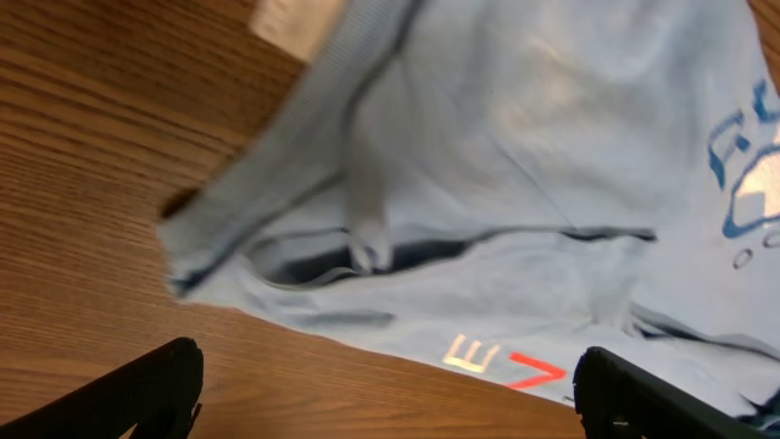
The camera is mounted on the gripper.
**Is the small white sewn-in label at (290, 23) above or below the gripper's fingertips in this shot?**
The small white sewn-in label at (290, 23) appears above the gripper's fingertips in the shot.

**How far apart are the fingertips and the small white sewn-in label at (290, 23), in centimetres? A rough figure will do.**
The gap is 12 centimetres.

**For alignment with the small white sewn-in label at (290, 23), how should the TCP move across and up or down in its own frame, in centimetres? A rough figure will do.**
The gripper should go 3 centimetres left and 7 centimetres up.

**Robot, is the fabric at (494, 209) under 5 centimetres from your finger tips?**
No

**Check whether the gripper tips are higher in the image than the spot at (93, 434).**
Yes.

